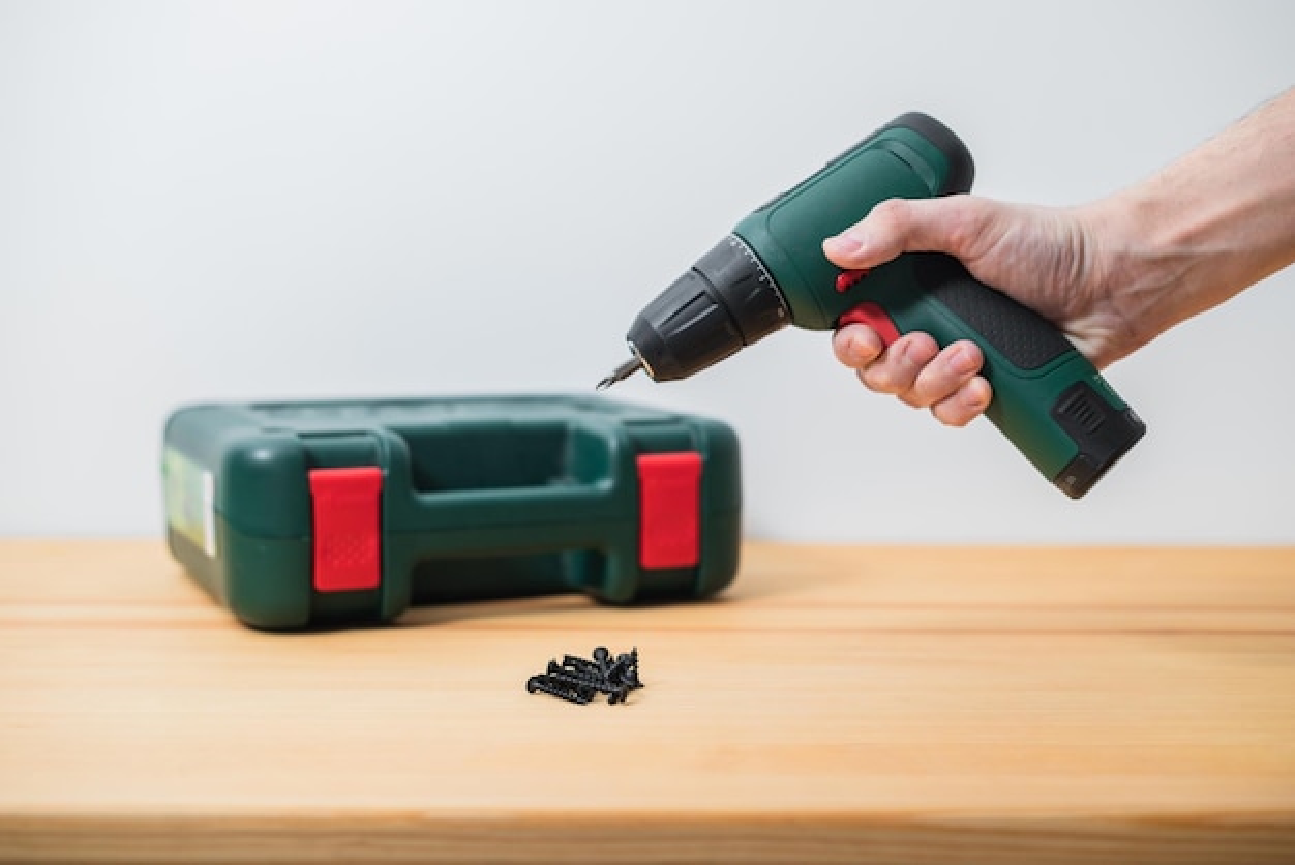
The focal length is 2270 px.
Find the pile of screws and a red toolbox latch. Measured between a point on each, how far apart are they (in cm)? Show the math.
Pile of screws: at (590, 677), depth: about 84.1 cm
Red toolbox latch: at (346, 528), depth: about 93.1 cm
Gap in the image plane: about 11.5 cm
Depth gap = 93.1 - 84.1 = 9.0 cm
Straight-line distance = sqrt(gap in the image plane^2 + depth gap^2) = sqrt(11.5^2 + 9.0^2) = 14.6 cm
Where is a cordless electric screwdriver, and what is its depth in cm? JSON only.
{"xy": [888, 301], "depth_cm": 90.6}
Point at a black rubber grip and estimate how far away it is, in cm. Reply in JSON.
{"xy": [991, 313], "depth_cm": 90.0}
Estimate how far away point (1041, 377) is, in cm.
89.1
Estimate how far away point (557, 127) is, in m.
1.120
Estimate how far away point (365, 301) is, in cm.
112.4
